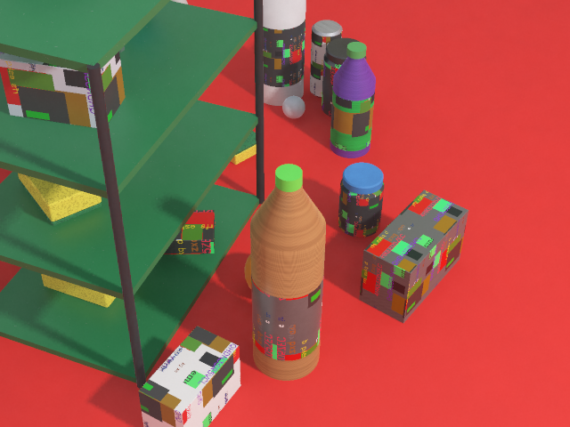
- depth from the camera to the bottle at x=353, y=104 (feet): 5
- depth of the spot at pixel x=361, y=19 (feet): 6
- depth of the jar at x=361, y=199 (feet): 4
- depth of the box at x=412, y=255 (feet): 4
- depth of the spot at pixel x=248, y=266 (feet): 4
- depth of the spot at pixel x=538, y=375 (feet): 4
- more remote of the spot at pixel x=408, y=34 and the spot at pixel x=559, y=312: spot at pixel x=408, y=34
